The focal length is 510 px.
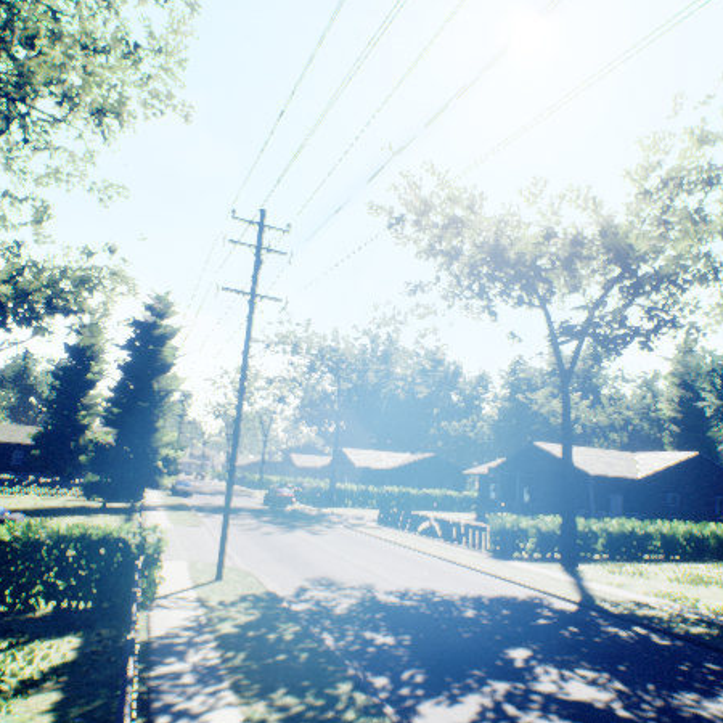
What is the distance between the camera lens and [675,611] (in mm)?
14961

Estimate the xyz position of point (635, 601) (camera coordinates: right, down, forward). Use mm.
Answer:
(8501, 7448, 15900)

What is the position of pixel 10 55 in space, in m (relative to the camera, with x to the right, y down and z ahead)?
(-10.37, -9.05, 15.25)

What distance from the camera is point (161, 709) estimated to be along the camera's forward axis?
7011mm

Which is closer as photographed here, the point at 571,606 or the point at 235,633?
the point at 235,633

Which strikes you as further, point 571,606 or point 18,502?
point 18,502

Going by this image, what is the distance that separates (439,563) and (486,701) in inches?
546

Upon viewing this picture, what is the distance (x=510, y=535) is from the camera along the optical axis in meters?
24.1

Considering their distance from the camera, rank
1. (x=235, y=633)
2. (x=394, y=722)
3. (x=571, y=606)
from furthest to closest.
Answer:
(x=571, y=606)
(x=235, y=633)
(x=394, y=722)

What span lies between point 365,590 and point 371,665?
20.4 ft

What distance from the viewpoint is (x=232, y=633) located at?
10.3m

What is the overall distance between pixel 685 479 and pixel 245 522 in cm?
3141

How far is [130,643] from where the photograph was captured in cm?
614

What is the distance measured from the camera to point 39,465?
57.1 meters

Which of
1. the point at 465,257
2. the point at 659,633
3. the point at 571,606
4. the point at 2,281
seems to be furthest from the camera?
the point at 2,281

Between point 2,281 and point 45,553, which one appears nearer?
point 45,553

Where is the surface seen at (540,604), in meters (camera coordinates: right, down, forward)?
(5.28, 7.17, 15.13)

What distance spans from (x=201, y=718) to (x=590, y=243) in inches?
966

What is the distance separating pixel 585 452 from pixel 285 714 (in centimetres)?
3692

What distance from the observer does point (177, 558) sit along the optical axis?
723 inches

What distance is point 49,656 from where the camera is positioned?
8795mm

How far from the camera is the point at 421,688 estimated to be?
852 cm

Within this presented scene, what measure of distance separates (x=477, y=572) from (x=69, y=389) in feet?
188
